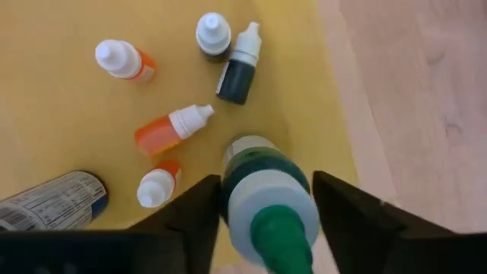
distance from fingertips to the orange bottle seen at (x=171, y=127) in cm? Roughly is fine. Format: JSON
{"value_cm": 7}
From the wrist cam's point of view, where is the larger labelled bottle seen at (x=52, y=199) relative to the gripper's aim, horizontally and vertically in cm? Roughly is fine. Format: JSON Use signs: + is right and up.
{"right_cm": -10, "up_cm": -1}
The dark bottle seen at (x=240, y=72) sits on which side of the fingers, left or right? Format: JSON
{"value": "left"}
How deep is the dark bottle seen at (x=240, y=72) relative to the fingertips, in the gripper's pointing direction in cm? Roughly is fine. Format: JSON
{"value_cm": 6}
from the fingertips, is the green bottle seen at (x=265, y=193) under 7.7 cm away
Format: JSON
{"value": true}
